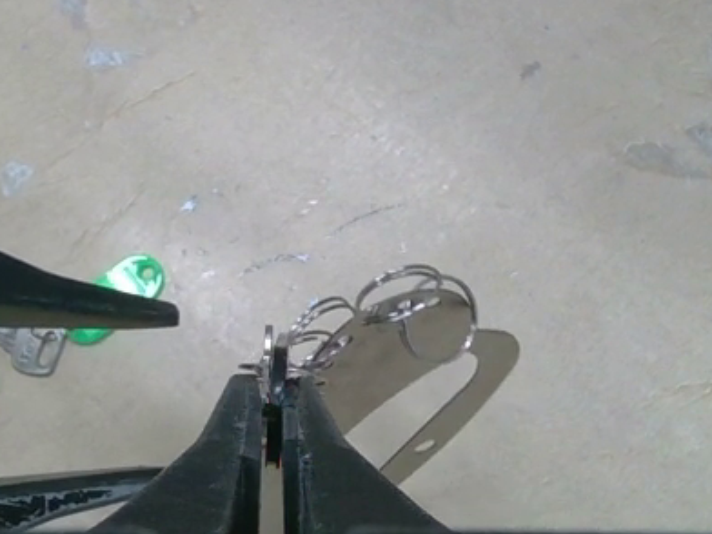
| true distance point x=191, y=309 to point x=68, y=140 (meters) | 0.101 |
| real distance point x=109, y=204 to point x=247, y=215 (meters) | 0.062 |
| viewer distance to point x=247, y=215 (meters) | 0.337 |
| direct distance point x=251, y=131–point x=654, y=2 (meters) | 0.181 |
